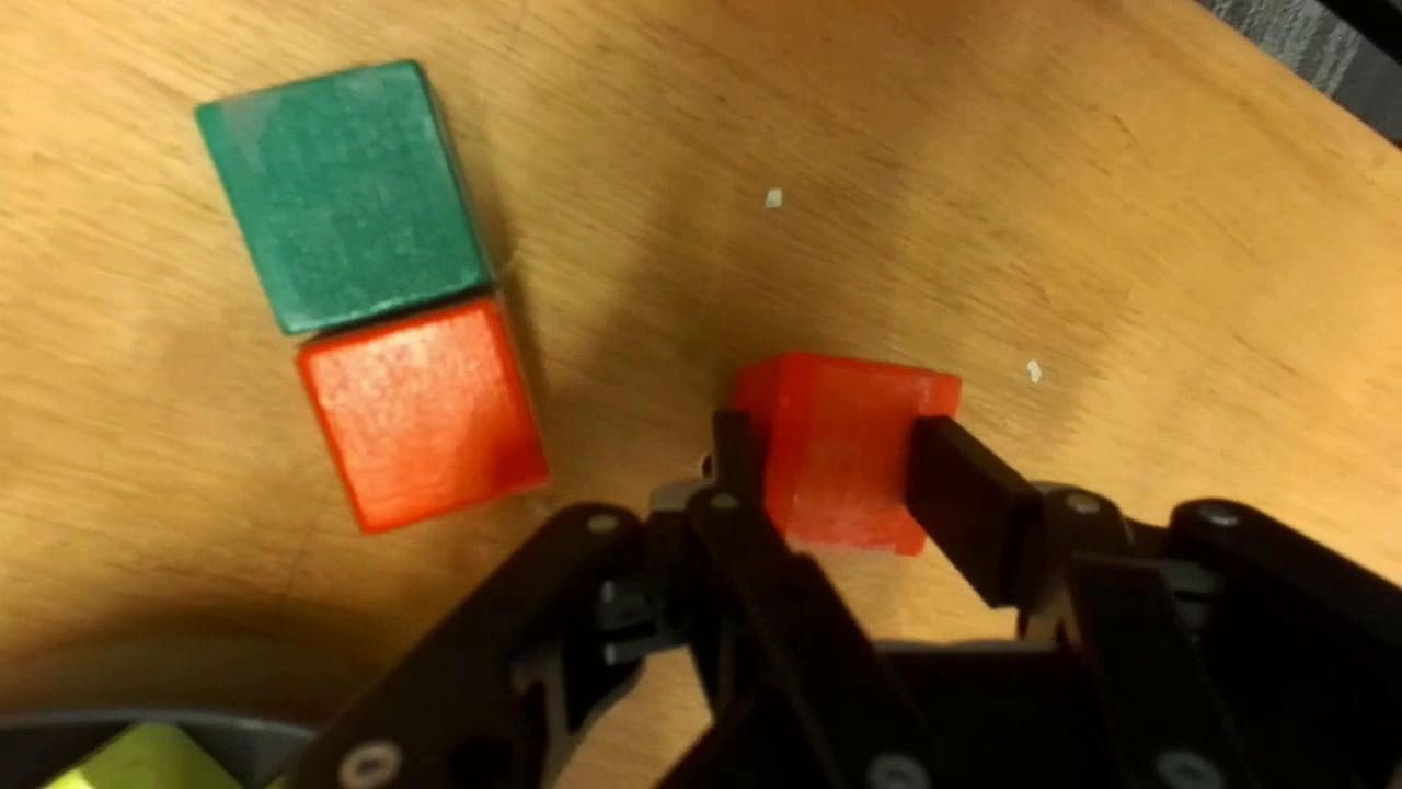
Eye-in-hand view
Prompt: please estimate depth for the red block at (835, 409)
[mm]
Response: About 158 millimeters.

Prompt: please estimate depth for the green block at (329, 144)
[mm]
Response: About 136 millimeters.

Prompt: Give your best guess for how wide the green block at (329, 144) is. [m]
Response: Probably around 0.037 meters.

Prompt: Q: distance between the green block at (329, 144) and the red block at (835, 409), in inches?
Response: It comes to 4.0 inches.

